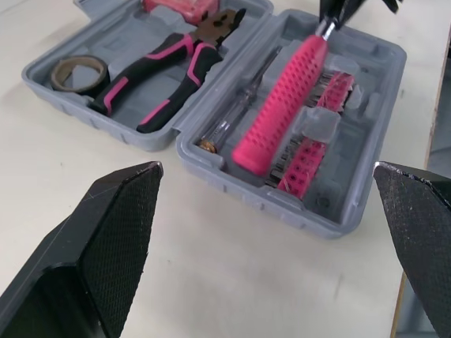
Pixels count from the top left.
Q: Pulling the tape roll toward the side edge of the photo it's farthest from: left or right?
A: right
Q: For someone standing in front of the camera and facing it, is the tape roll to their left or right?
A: right
